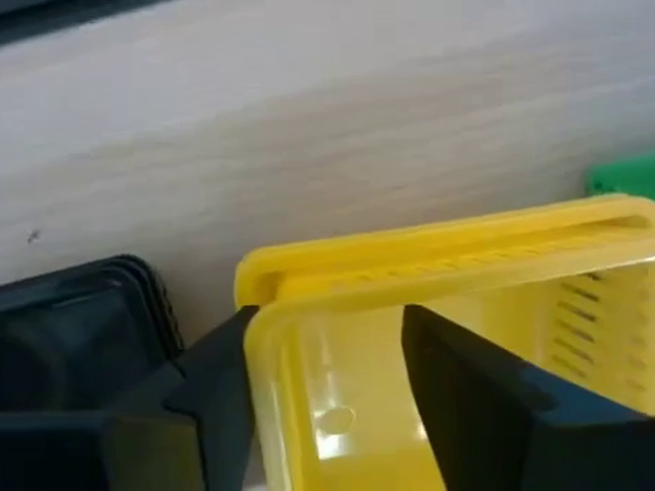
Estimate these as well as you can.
Input: Point column 127, row 439 — depth (millimeters)? No need to be exact.
Output: Around 38mm.
Input: Camera-to-point column 371, row 126 range (millimeters)? No need to be exact.
Output: Around 182mm.
Input: Give the 3D distance separating point column 640, row 57 and point column 587, row 336. (in millimeters) No need to be exact.
Output: Around 118mm.
Input: What depth does the camera see point column 587, row 336 at (millimeters)? No need to be exact.
Output: Around 156mm.
